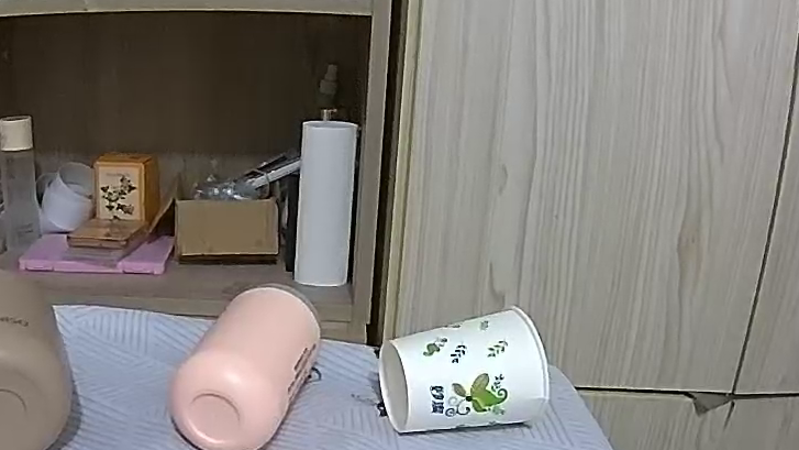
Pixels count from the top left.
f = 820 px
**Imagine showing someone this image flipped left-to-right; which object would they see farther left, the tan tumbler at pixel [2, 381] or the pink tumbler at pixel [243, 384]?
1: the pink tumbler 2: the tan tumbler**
1

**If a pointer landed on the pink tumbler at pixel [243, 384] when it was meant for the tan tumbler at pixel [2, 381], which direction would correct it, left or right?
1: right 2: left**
2

